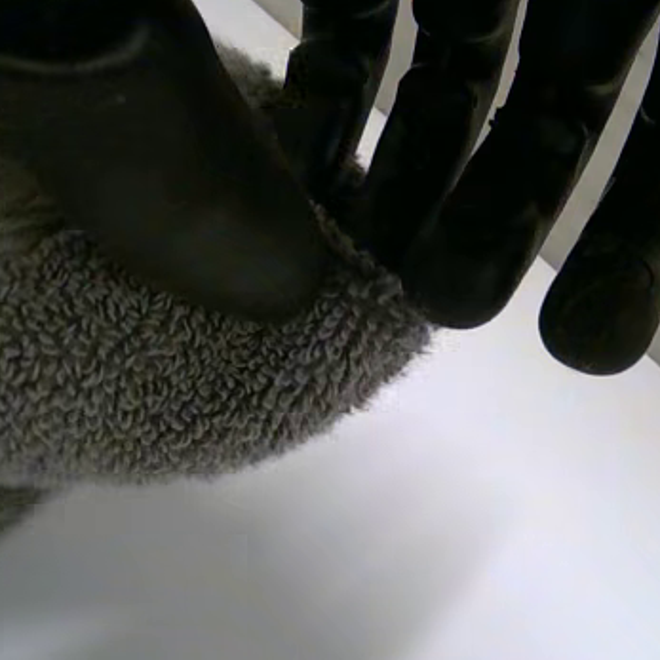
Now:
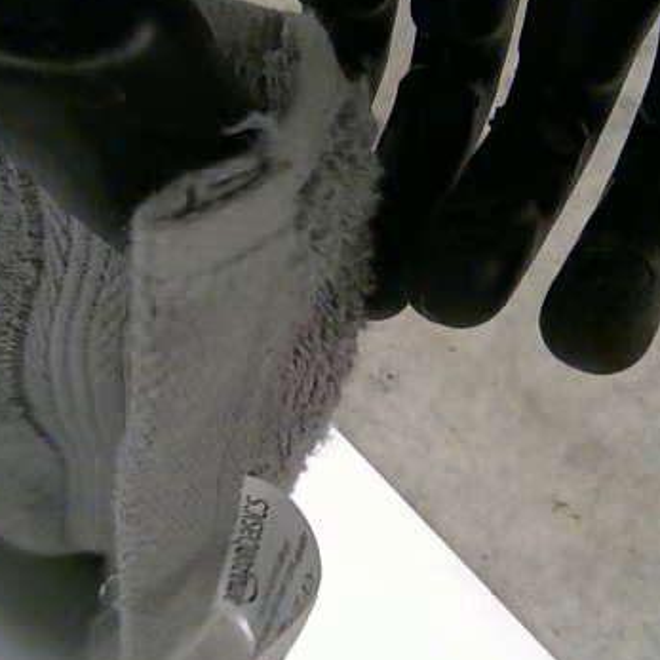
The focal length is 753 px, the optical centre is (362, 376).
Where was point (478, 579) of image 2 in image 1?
out of view
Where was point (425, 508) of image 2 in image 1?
out of view
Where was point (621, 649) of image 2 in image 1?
out of view
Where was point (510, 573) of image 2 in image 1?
out of view
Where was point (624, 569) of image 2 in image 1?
out of view
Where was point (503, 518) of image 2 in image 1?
out of view
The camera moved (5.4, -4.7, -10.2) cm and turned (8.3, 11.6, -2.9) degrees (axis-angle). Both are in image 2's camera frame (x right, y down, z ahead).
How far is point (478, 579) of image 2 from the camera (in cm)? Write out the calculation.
Match in image 1: out of view, so can't triangulate
Estimated depth ≈ 71.4 cm
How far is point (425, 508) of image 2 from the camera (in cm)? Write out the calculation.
Match in image 1: out of view, so can't triangulate
Estimated depth ≈ 73.3 cm
